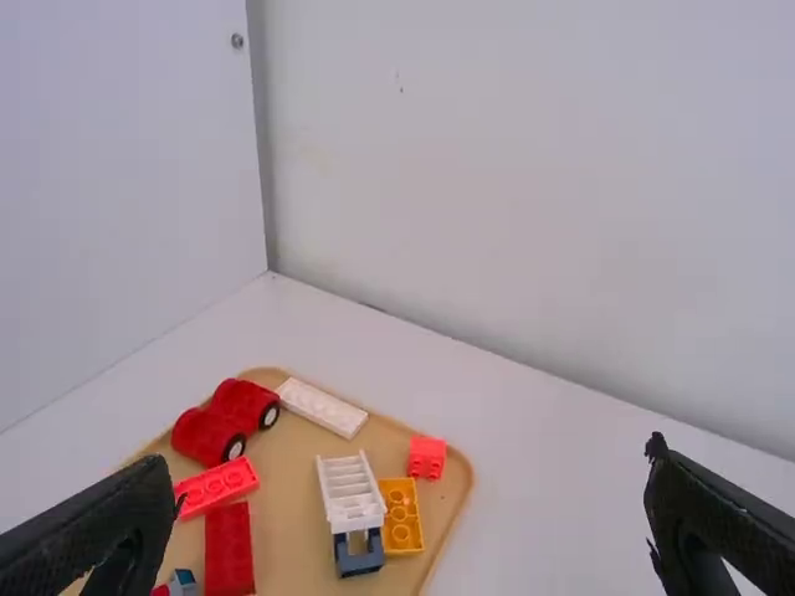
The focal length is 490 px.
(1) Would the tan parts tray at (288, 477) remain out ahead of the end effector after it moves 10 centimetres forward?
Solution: Yes.
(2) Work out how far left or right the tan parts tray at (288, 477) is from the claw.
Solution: 10.5 centimetres to the left.
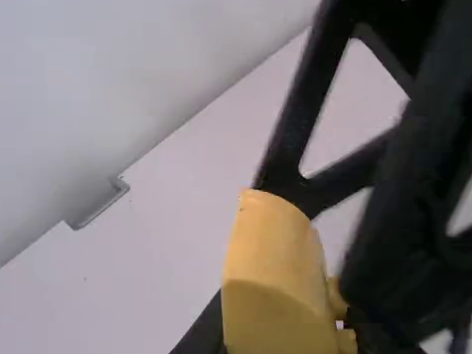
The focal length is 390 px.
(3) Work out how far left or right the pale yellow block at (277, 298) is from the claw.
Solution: 0.3 centimetres to the left.
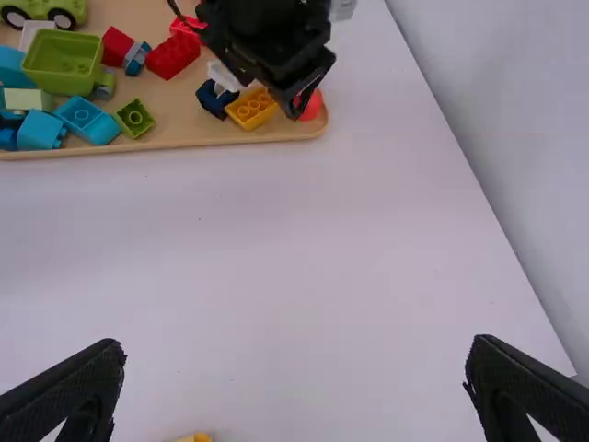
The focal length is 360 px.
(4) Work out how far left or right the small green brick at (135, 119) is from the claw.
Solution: 17.6 centimetres to the left.
